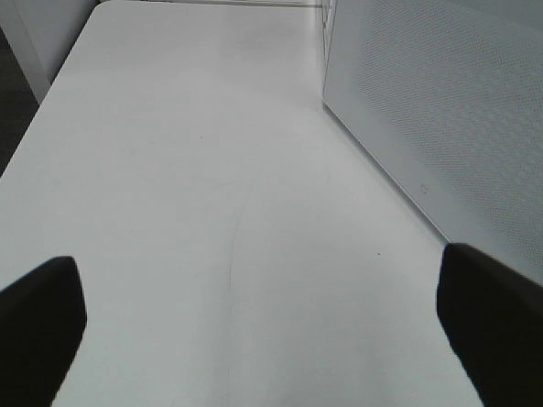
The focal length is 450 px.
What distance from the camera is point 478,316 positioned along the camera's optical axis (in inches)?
4.18

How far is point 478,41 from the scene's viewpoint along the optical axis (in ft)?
0.995

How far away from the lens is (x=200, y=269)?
40.4 centimetres

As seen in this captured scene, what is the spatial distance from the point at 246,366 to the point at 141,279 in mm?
119

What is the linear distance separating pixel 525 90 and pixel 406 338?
0.204 m

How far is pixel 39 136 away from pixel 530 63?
1.544 feet

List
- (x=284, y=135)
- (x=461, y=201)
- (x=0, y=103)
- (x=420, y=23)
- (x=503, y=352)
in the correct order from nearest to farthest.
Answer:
(x=503, y=352) → (x=420, y=23) → (x=461, y=201) → (x=284, y=135) → (x=0, y=103)

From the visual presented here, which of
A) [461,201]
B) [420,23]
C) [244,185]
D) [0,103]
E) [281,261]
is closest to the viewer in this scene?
[420,23]

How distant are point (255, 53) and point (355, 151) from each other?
213mm

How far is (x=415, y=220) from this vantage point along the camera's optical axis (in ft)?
1.446

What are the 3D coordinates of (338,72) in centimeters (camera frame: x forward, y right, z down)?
(48.0, 7.1, -13.9)

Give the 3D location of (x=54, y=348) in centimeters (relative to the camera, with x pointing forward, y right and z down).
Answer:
(10.6, -5.0, 3.4)

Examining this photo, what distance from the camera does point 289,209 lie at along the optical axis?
446 millimetres

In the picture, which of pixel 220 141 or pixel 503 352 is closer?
pixel 503 352

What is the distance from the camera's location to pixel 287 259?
0.412 m

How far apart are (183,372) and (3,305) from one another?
0.282 meters

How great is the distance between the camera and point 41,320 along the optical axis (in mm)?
100

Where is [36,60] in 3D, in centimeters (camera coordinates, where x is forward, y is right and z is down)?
(52.1, -27.4, -16.6)

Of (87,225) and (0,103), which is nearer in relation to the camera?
(87,225)

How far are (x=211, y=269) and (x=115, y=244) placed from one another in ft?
0.306

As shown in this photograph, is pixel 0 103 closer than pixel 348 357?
No

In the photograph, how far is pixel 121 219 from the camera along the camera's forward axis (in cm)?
43.4

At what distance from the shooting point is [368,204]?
1.477 feet
